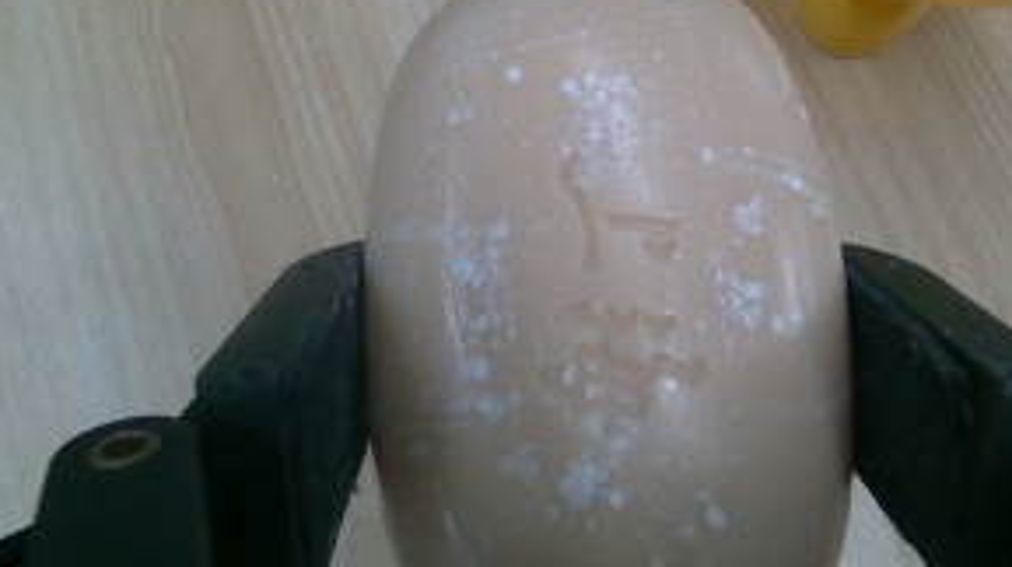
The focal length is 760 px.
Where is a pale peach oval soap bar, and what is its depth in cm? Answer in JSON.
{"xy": [607, 320], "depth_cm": 7.4}
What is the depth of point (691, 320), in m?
0.075
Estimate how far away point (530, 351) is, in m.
0.074
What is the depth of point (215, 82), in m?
0.193
